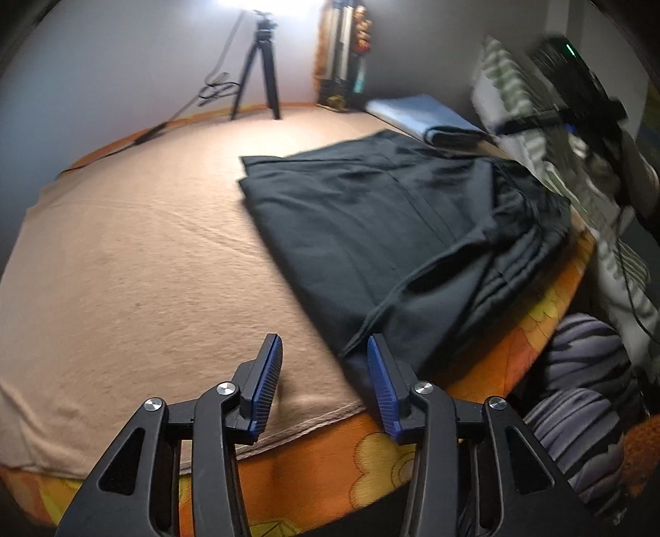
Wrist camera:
Compared with pixel (116, 349), is pixel (246, 242) closer to the camera? Yes or no?
Answer: no
Checking: how far is pixel (362, 236) from my camera right now? No need to be exact.
Answer: 19cm
Depth of pixel (372, 89) from the viewer? No need to be exact.
Answer: 56cm
Depth comparison between pixel (479, 291) and pixel (353, 172): which is farther?
Answer: pixel (353, 172)
distance camera pixel (339, 396)
No need to be exact.
Answer: 12cm
How distant is pixel (353, 172) from pixel (116, 349)? No need to be exact.
Answer: 26cm
